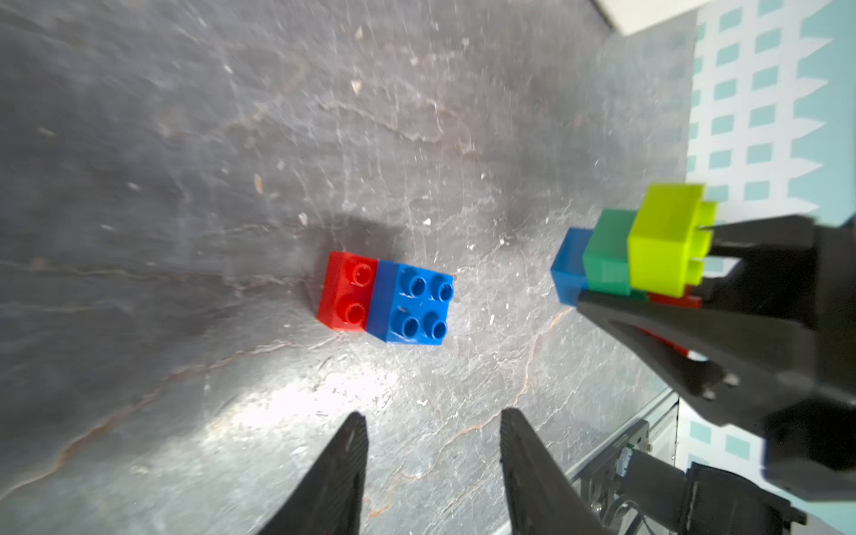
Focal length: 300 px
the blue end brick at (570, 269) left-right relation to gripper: Right
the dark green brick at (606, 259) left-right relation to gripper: Right
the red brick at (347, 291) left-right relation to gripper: Left
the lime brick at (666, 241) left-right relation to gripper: Right
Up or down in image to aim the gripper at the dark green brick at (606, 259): Up
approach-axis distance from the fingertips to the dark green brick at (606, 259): 6 centimeters
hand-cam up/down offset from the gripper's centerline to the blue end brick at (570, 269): Up by 1 centimeter
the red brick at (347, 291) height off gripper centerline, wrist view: Up by 2 centimeters
